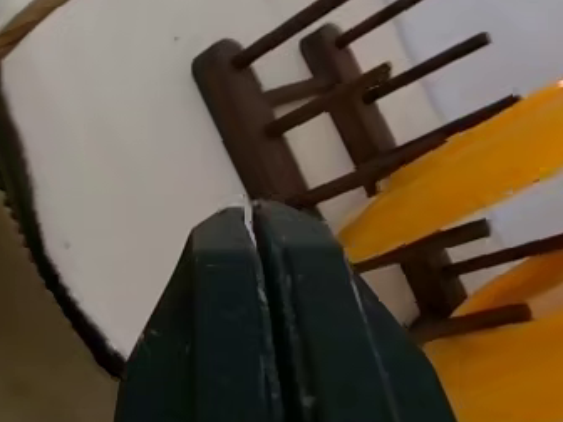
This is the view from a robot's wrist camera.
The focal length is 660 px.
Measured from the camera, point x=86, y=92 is 266 millimetres away.
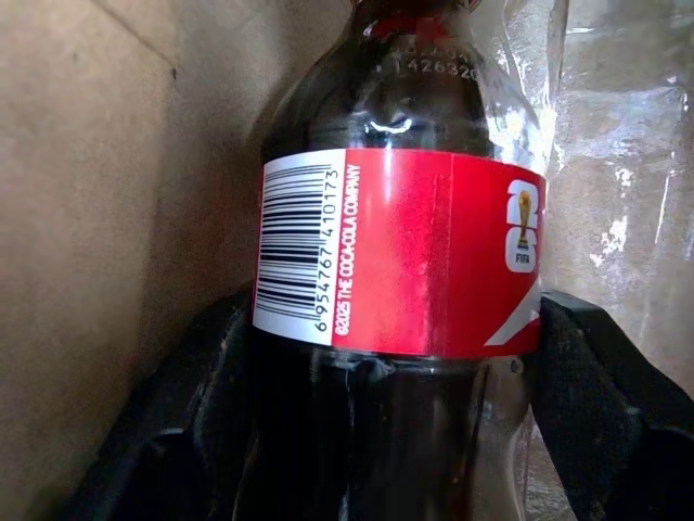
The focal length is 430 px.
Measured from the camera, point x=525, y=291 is 75 millimetres away.
